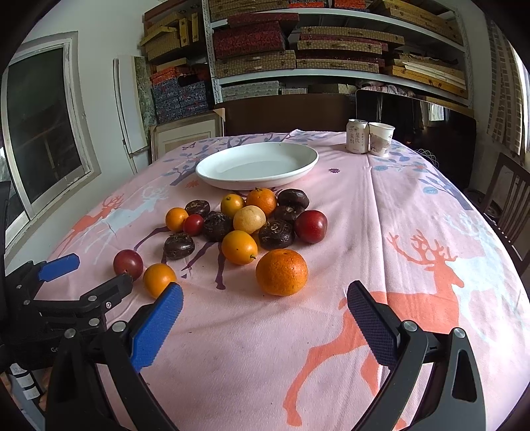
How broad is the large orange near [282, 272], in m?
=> 0.046 meters
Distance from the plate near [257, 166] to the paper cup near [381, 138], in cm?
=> 32.9 centimeters
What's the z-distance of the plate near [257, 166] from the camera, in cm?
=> 44.4 centimeters
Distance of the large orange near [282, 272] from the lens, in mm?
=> 164 millimeters
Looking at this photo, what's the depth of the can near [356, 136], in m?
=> 0.463 meters
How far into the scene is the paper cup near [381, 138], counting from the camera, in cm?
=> 43.0 centimeters
